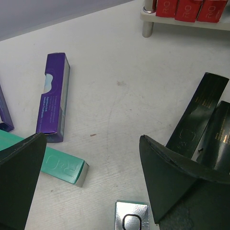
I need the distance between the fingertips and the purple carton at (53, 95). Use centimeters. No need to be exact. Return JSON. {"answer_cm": 23}
